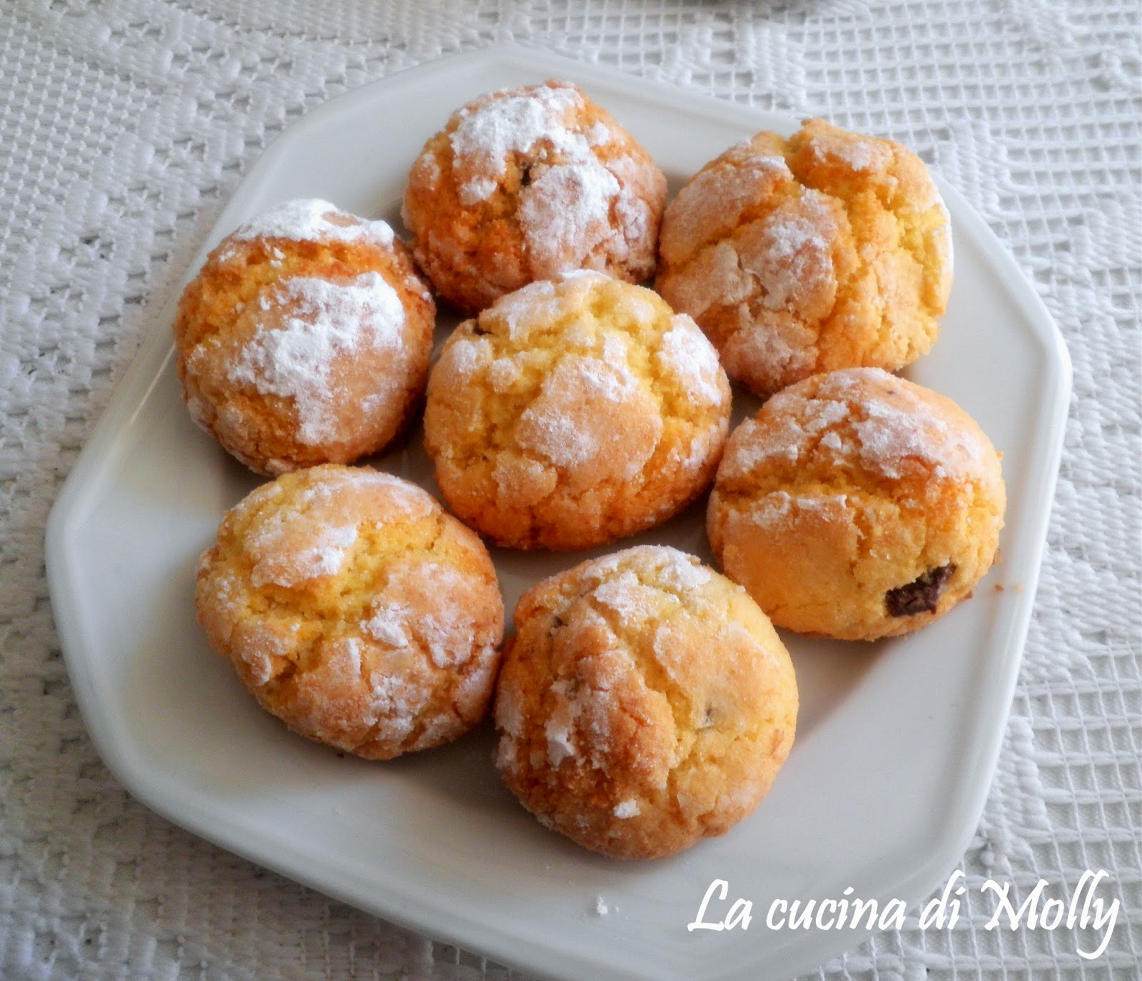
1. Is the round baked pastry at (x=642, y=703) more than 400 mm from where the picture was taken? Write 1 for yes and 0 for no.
0
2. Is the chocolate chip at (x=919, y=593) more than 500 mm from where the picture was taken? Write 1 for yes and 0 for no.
0
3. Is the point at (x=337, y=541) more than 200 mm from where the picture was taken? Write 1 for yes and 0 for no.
1
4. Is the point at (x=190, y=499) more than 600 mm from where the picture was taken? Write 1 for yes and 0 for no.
0
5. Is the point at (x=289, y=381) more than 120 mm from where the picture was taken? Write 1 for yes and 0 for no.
1
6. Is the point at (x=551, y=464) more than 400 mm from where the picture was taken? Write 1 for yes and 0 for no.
0
